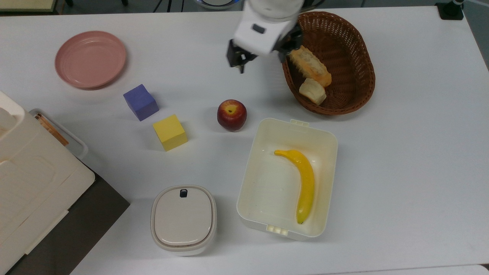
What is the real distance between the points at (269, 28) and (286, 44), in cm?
18.0
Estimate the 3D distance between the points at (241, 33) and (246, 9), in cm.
3.8
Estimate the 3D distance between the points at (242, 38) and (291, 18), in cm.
8.2
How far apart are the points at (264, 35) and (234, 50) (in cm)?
11.4
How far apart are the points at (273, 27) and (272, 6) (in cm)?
3.5
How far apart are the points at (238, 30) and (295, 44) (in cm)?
18.4
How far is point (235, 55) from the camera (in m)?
0.645
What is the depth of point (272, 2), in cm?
49.1
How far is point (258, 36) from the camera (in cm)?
52.6
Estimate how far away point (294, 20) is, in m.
0.545
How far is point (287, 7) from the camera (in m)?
0.501
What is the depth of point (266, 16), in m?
0.517
